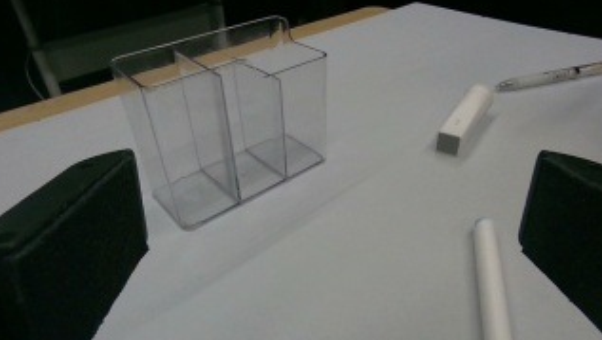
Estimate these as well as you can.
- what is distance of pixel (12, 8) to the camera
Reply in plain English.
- 1.562 m from the camera.
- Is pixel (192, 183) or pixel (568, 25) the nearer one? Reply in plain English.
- The nearer one is pixel (192, 183).
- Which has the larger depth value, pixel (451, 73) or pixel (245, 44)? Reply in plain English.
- Pixel (451, 73).
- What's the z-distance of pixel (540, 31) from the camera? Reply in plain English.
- Roughly 0.574 m from the viewpoint.
